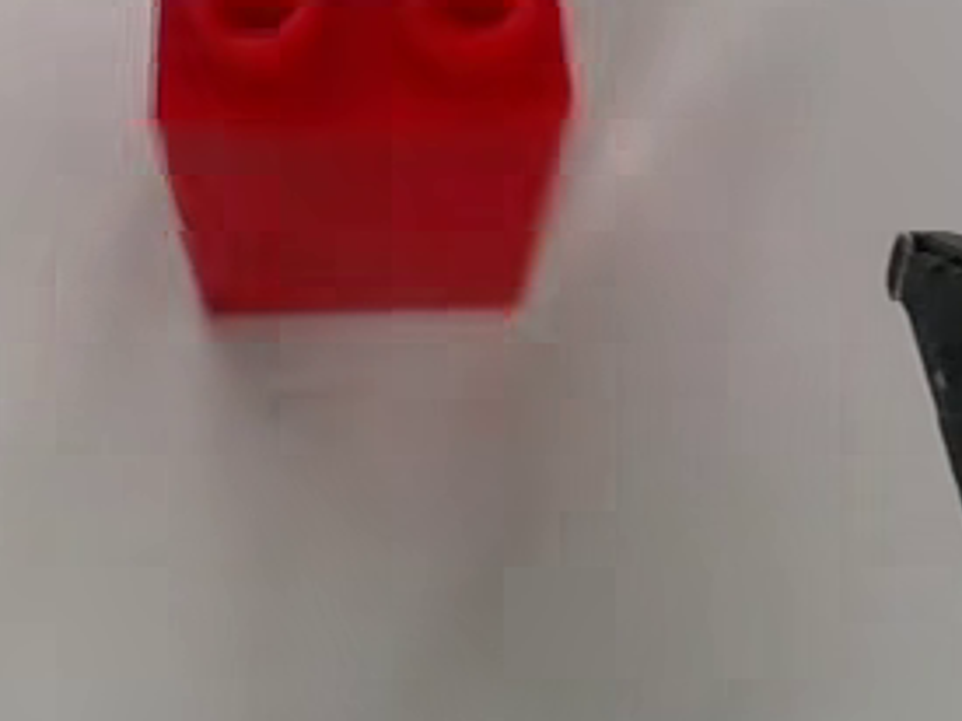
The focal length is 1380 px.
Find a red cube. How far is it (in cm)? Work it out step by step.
Pixel: (362, 54)
Opposite edges: (154, 55), (563, 48)
Size in the image = sqrt((563 - 154)^2 + (55 - 48)^2) = 409 px
True size: about 3.3 cm
Depth = focal length * true size / size in the image = 1380 * 3.3 / 409 = 11.1 cm
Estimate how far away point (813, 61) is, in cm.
15.3
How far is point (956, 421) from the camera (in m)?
0.094
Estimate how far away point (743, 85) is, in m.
0.151
